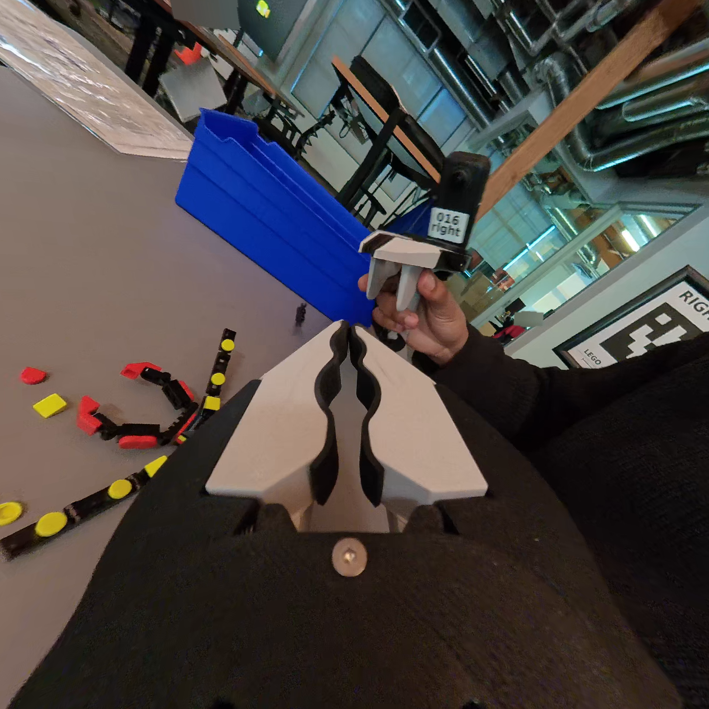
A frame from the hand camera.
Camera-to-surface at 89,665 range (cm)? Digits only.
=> 4.0
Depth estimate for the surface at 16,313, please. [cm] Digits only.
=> 16.1
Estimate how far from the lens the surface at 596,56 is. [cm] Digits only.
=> 284.8
